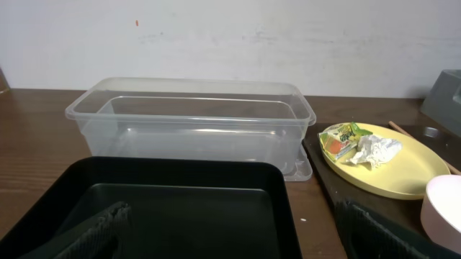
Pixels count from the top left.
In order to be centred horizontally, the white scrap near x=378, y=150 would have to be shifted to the left.
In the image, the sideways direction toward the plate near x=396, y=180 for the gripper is right.
